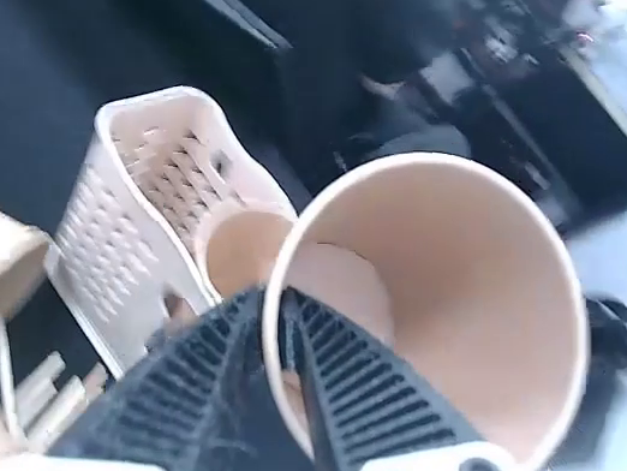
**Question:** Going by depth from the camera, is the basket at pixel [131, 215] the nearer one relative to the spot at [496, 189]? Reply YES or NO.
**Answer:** NO

